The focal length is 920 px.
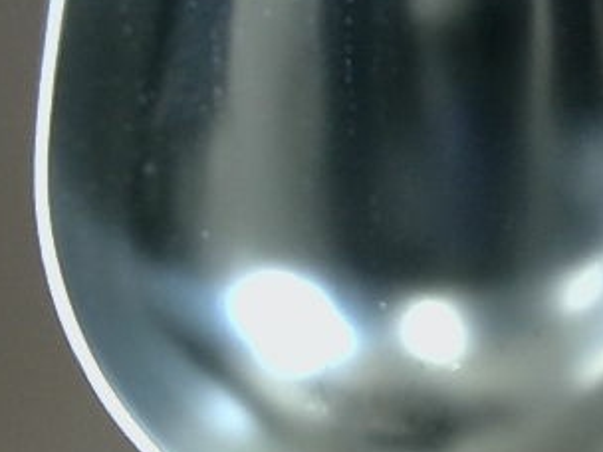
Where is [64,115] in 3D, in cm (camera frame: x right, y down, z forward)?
(-3.3, -1.5, 13.1)

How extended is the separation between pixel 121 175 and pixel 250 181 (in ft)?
0.06

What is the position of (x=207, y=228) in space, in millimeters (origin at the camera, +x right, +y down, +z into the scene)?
(-13, 0, 132)

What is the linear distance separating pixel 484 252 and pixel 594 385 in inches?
0.99

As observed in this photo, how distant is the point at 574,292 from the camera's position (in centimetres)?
13.4

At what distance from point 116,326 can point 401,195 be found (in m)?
0.04

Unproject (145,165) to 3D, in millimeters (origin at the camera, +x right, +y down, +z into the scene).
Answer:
(-22, -9, 133)

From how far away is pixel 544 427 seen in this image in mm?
128

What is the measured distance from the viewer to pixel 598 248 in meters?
0.13

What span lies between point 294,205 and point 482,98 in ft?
0.10

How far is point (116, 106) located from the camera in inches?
5.23

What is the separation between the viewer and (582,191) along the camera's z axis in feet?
0.44

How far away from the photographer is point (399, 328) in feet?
0.43

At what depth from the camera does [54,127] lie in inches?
5.14

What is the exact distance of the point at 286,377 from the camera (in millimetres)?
128

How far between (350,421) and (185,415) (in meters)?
0.02

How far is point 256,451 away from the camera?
0.406ft

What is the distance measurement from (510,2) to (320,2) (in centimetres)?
2.8
